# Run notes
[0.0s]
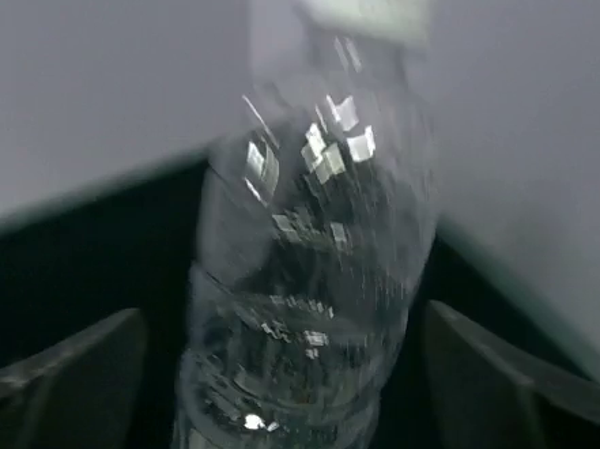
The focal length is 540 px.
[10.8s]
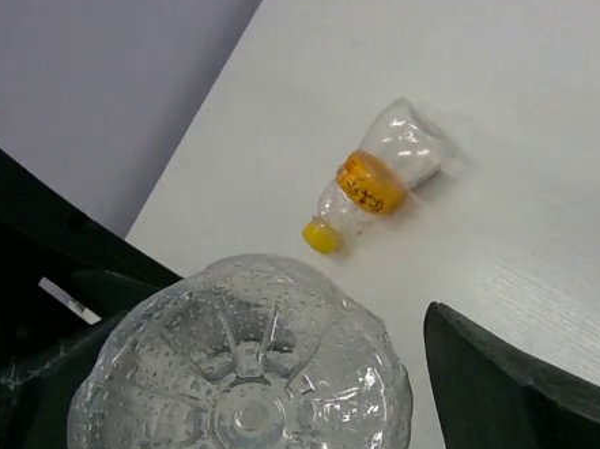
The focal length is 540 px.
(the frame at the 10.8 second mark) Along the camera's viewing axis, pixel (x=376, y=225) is 474 mm out.
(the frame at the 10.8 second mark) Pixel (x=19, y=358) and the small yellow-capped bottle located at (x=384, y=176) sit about 315 mm from each other.
